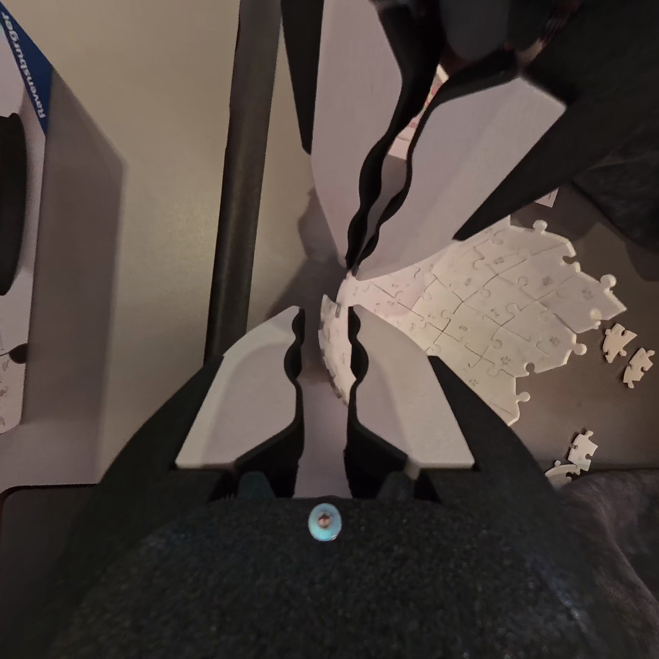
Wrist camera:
Q1. Am I right that the box at (15, 322) is closer to the camera than pixel (201, 397), or not? Write 1 for yes and 0 for no.
A1. 0

Q2. Determine the distance from the box at (15, 322) to the curved puzzle shell at (499, 317). Report lengths in mm. Just the number.
A2. 265

Q3. Looking at this photo, what's the depth of the curved puzzle shell at (499, 317), in mm? Just the number.
A3. 171

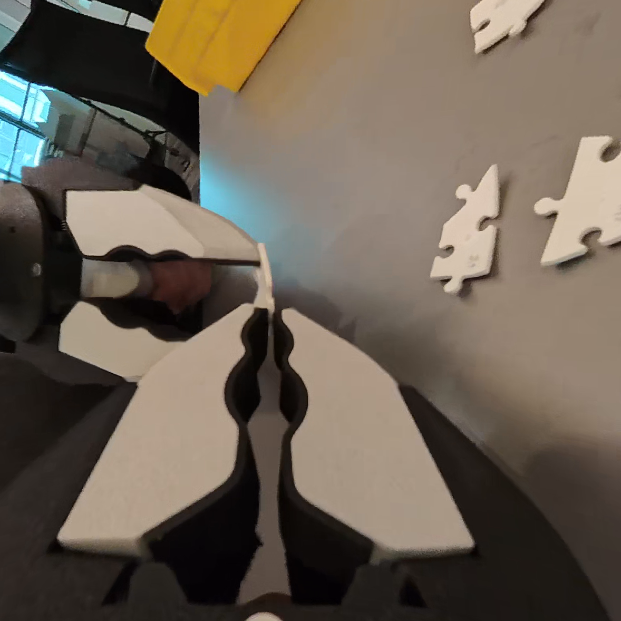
Q4. Am I right that pixel (32, 74) is closer to the camera than pixel (429, 341), or not? Write 1 for yes and 0 for no.
A4. 0

Q5. Determine the distance from pixel (32, 74) to pixel (601, 341). Report lengths in mm. Just the number.
A5. 1302

Q6. Looking at this photo, what's the depth of pixel (534, 428), in mm? Just the number.
A6. 126

